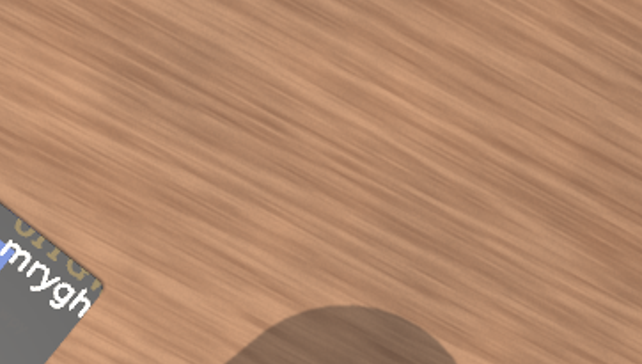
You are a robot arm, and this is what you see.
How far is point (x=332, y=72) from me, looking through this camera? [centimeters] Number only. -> 31.8
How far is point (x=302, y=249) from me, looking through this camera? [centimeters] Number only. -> 32.5
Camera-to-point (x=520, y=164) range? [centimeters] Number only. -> 32.4
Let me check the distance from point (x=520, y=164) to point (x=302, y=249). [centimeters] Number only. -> 6.9
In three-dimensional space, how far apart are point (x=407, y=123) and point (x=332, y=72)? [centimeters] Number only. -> 2.7
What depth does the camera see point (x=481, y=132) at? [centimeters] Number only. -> 32.2
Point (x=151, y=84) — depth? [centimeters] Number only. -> 31.6
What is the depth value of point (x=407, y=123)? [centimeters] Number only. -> 32.1
